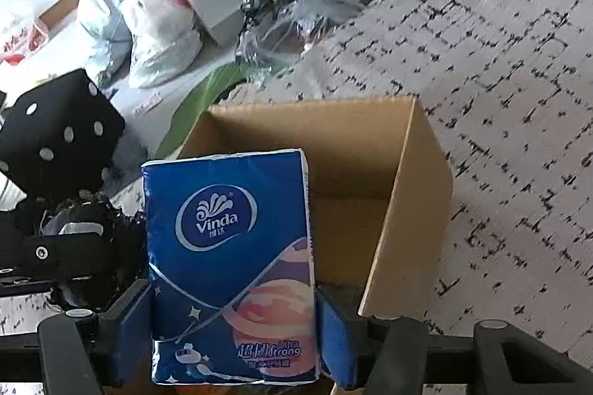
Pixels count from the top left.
Which one is farther, camera-wise: the blue tissue pack or the bed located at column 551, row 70? Reply in plain English.

I think the bed.

How far from the open cardboard box located at column 412, row 162 is the blue tissue pack located at column 234, row 268 in centimetres? Reply in plain English.

My estimate is 13.6 centimetres.

Looking at this photo, what's the depth of the open cardboard box in centimetres? Reply in plain English.

Somewhere near 22.8 centimetres.

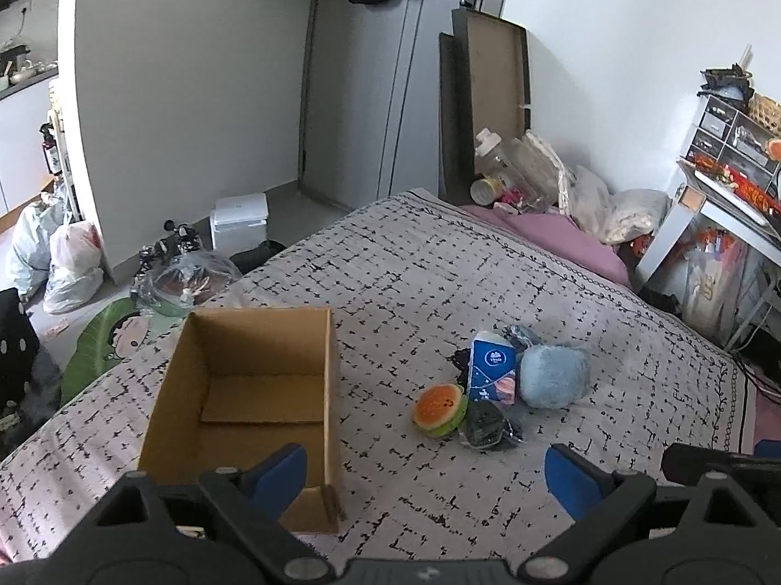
How far from the fluffy light-blue plush located at column 553, row 377 is the blue tissue pack located at column 491, row 371 in centimetres? Reply in plain English.

My estimate is 6.7 centimetres.

Looking at this photo, what's the depth of the blue tissue pack in centimetres? Reply in plain English.

Somewhere near 43.5 centimetres.

